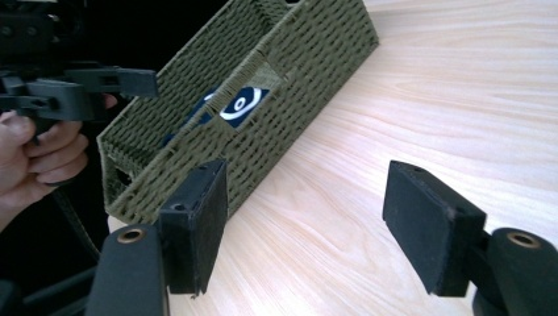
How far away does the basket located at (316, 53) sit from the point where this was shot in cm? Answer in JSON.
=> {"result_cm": 34.8}
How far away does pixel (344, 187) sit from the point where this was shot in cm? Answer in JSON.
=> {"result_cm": 29.1}
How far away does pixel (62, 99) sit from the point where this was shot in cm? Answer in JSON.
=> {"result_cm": 18.1}
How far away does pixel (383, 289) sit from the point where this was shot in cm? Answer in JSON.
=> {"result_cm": 21.6}
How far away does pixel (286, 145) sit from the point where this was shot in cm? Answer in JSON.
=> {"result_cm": 36.8}
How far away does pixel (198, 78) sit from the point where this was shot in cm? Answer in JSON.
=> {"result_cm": 53.1}
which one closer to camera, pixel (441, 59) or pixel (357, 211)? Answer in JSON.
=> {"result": "pixel (357, 211)"}
